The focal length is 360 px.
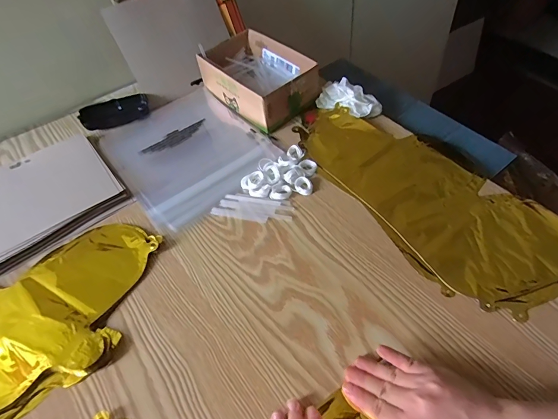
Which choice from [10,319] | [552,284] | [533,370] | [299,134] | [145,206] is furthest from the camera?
[299,134]

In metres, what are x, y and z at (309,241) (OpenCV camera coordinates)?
(0.041, 0.041, 0.466)

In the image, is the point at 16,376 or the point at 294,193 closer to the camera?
the point at 16,376

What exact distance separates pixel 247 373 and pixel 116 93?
606 millimetres

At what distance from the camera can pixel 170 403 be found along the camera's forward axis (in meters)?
0.370

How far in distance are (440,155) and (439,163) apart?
2.9 cm

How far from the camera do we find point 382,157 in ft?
1.744

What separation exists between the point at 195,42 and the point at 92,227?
0.395 meters

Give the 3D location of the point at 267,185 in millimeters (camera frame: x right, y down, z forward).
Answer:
(-15, -35, 520)

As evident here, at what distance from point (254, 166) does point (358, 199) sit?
0.166m

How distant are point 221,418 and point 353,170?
1.168ft

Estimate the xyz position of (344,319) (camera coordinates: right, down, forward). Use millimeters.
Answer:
(74, 122, 398)

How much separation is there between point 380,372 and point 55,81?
72.1cm

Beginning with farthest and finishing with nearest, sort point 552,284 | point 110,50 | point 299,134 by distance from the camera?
1. point 110,50
2. point 299,134
3. point 552,284

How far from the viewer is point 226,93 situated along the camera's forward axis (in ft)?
2.088

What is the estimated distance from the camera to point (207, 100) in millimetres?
675

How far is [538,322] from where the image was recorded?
1.215ft

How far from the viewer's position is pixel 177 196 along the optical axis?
0.541 m

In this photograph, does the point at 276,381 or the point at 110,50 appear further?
the point at 110,50

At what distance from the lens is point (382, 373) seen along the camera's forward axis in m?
0.345

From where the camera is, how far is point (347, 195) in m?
0.507

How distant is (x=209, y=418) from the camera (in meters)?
0.357

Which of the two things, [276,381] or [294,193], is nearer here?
[276,381]
